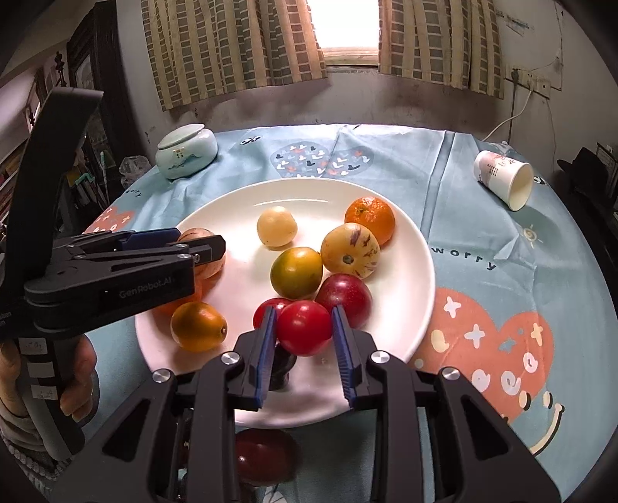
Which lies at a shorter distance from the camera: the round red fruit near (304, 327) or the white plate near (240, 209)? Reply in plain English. Between the round red fruit near (304, 327) and the white plate near (240, 209), the one closer to the camera is the round red fruit.
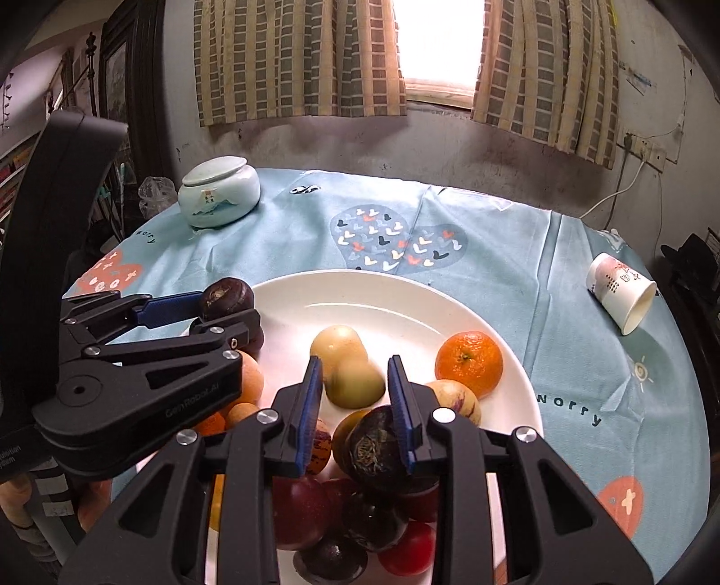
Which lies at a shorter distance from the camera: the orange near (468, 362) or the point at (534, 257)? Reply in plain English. Between the orange near (468, 362) and the point at (534, 257), the one closer to the camera is the orange near (468, 362).
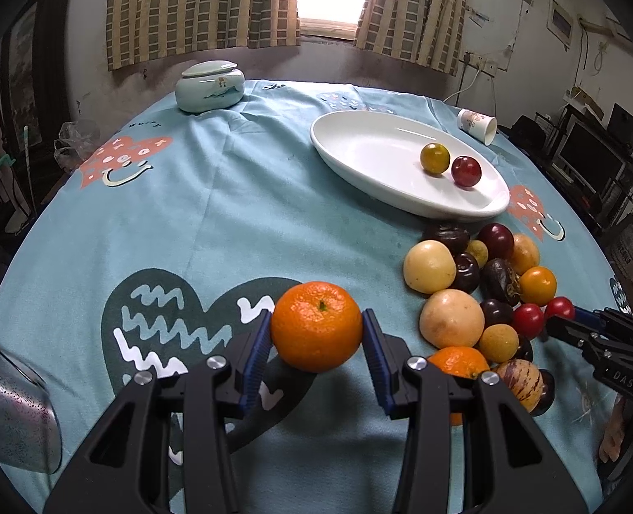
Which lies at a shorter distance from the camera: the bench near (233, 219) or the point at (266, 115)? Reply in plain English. Between the bench near (233, 219) and the point at (266, 115), the one closer to the camera is the bench near (233, 219).
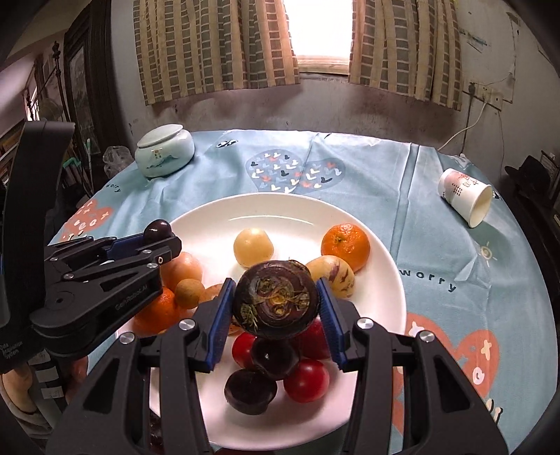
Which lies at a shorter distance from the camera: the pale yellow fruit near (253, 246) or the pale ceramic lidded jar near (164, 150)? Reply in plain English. Between the pale yellow fruit near (253, 246) and the pale ceramic lidded jar near (164, 150), the one closer to the camera is the pale yellow fruit.
